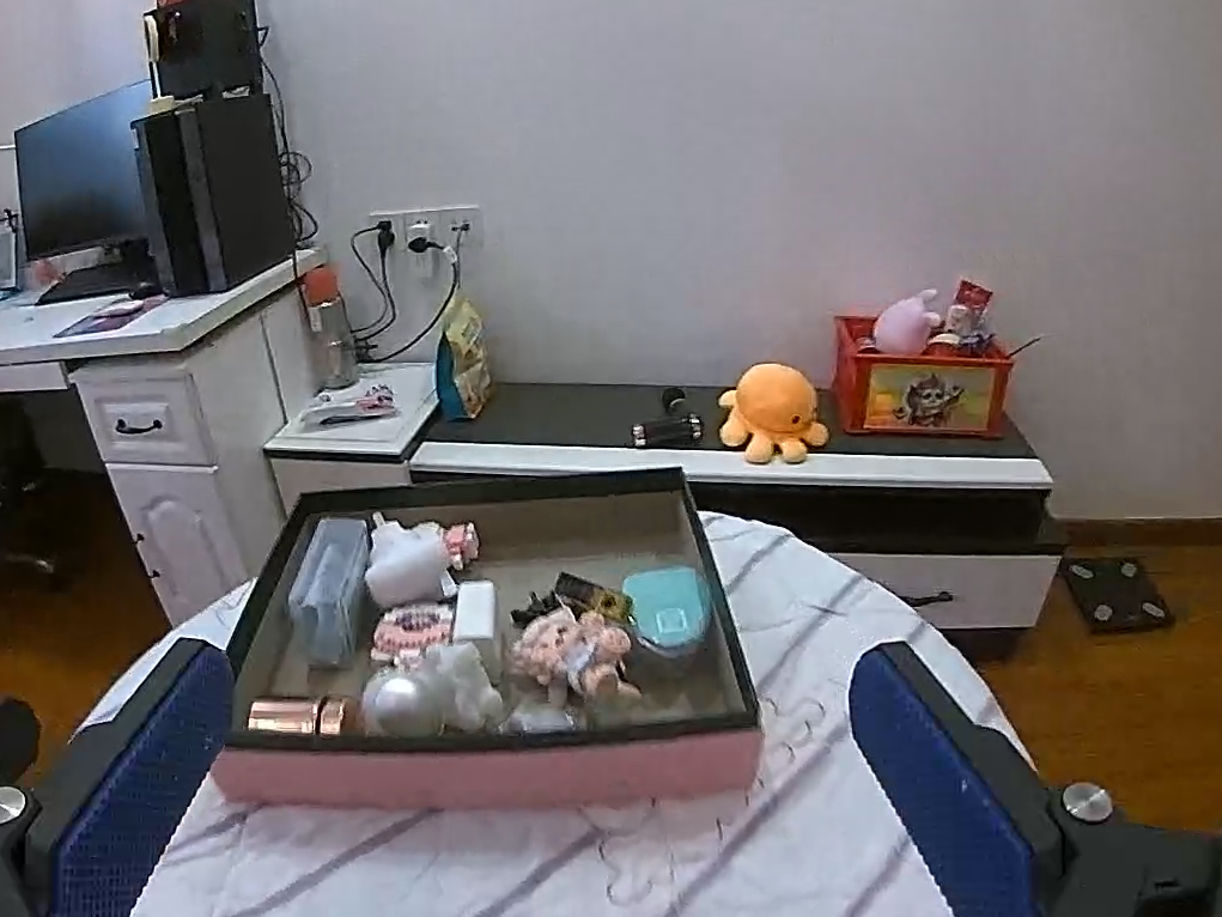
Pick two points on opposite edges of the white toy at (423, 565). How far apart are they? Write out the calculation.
Actual size ≈ 5.7 cm
Endpoints: (370, 561), (458, 569)
Apparent size = √((458 − 370)² + (569 − 561)²) = 88 px
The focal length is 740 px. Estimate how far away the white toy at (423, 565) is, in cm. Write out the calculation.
Distance from the camera = focal length × actual size ÷ apparent size = 740 × 5.7 ÷ 88 = 47.9 cm
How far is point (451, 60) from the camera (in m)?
1.348
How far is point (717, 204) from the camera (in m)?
1.380
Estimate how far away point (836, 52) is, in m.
1.191
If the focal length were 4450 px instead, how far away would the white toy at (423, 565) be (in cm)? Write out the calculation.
Distance from the camera = focal length × actual size ÷ apparent size = 4450 × 5.7 ÷ 88 = 288.2 cm
